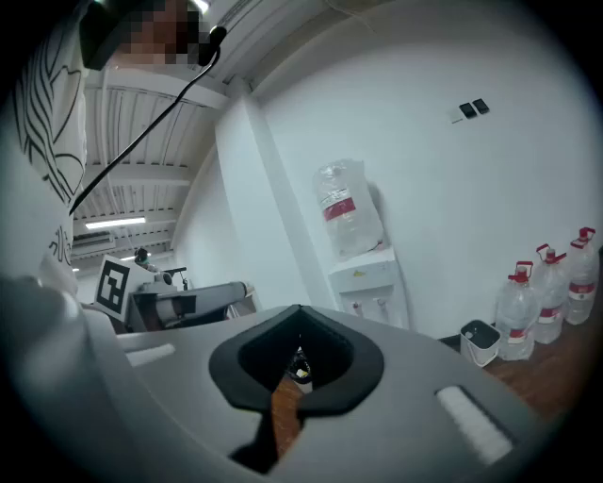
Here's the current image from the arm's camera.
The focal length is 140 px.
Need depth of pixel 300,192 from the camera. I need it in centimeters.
Roughly 101.4 centimeters.
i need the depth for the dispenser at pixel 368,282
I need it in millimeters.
Roughly 538 millimeters.
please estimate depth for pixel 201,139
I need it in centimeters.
Roughly 151.9 centimeters.
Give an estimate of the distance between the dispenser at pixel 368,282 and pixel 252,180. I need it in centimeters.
Roughly 96.0 centimeters.
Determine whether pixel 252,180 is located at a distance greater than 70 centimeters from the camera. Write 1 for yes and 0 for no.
1
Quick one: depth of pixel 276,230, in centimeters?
Roughly 88.5 centimeters.
